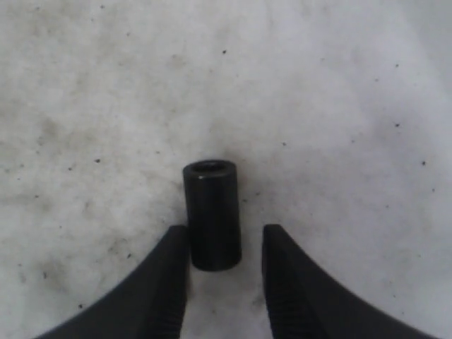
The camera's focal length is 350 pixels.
The estimate for the length of the black sleeve at (211, 214) is 3.7 centimetres.
